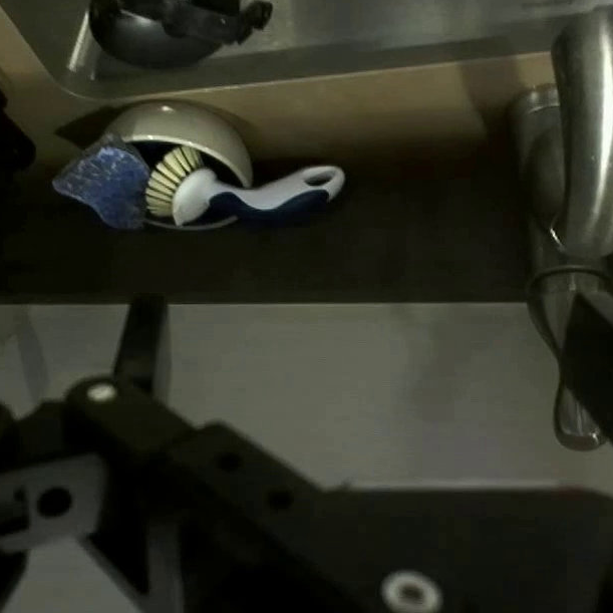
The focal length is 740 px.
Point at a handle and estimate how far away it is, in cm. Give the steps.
Location: (281, 203)
Endpoints: (213, 208), (341, 189)
Span in pixels = √((341 - 213)² + (208 - 189)²) = 129 px
Real span ≈ 10.2 cm
Depth = focal length · real span / span in pixels = 740 · 10.2 / 129 = 58.5 cm
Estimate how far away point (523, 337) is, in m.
0.552
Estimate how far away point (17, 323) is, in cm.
69.0
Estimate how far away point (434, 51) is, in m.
0.512
